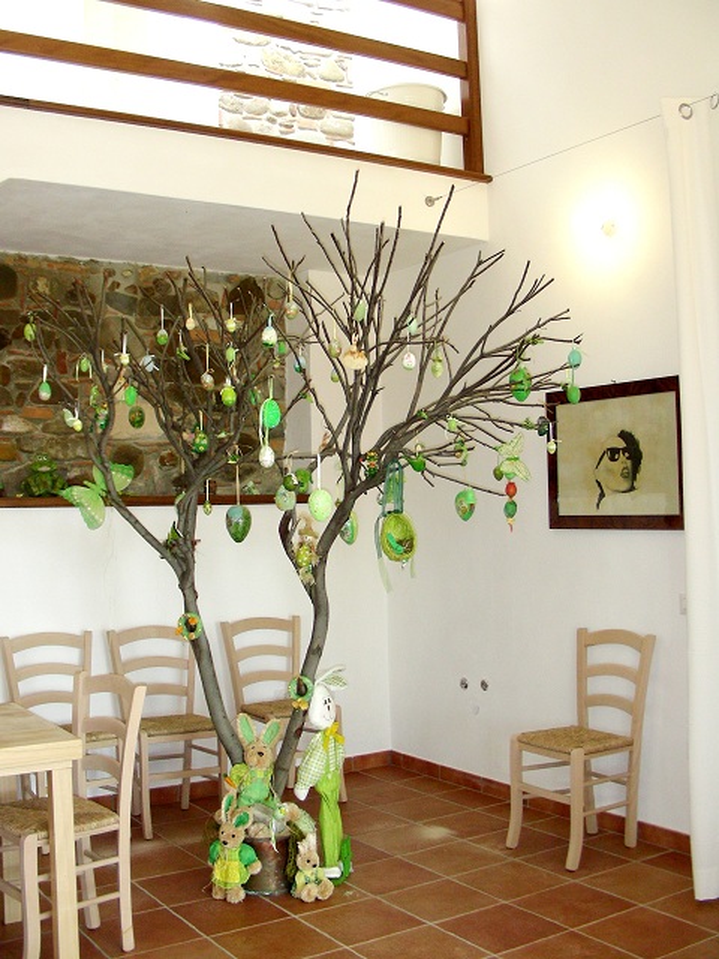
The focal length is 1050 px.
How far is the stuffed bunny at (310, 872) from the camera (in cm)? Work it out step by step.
Edge pixels: (299, 841), (321, 901)
Physical span ~ 24.0 cm
Span in the image = sqrt((321 - 299)**2 + (901 - 841)**2) = 64 px
Depth = focal length * physical span / span in the image = 1050 * 24.0 / 64 = 393.8 cm
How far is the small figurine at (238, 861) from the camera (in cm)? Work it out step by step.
Edge pixels: (231, 807), (238, 903)
Physical span ~ 36.1 cm
Span in the image = sqrt((238 - 231)**2 + (903 - 807)**2) = 96 px
Depth = focal length * physical span / span in the image = 1050 * 36.1 / 96 = 394.8 cm
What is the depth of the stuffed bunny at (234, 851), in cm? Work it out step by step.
Edge pixels: (232, 812), (240, 902)
Physical span ~ 34.3 cm
Span in the image = sqrt((240 - 232)**2 + (902 - 812)**2) = 90 px
Depth = focal length * physical span / span in the image = 1050 * 34.3 / 90 = 400.2 cm
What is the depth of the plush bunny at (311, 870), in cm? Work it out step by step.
Edge pixels: (299, 841), (321, 901)
Physical span ~ 24.0 cm
Span in the image = sqrt((321 - 299)**2 + (901 - 841)**2) = 64 px
Depth = focal length * physical span / span in the image = 1050 * 24.0 / 64 = 393.8 cm
